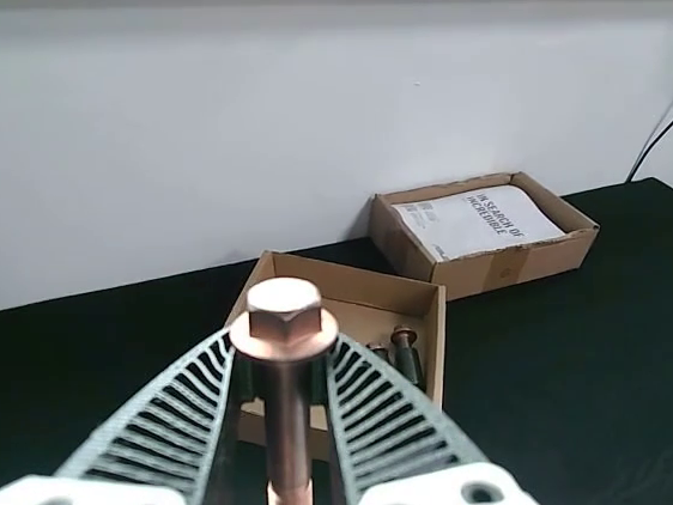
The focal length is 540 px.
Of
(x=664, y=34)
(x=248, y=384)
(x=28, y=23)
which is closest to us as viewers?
(x=248, y=384)

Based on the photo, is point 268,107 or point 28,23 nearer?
point 28,23

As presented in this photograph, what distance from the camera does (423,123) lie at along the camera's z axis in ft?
1.842

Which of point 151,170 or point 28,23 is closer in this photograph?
point 28,23

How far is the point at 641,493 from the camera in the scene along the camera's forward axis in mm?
406

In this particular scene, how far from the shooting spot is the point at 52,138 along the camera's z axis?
42.9 centimetres

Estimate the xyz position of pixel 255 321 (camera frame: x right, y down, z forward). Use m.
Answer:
(-0.018, 0.015, 0.118)

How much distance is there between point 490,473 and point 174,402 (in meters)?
0.056

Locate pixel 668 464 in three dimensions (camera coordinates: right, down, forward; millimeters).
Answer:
(258, 165, 429)

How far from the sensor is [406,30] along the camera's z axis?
0.492m

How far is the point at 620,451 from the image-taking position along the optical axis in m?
0.433

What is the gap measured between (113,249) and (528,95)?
0.462 meters

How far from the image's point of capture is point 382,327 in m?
0.512

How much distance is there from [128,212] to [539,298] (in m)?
0.414

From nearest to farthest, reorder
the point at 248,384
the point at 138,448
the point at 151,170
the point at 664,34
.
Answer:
the point at 138,448 < the point at 248,384 < the point at 151,170 < the point at 664,34

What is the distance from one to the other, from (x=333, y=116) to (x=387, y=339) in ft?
0.703

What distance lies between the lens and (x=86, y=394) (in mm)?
430

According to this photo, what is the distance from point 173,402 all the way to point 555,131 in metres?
0.644

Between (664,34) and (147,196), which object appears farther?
(664,34)

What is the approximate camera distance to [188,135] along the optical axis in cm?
46.8

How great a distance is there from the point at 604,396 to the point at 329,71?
0.369 m

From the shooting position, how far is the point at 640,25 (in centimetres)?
61.1

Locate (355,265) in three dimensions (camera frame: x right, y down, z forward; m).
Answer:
(0.020, 0.014, 0.596)
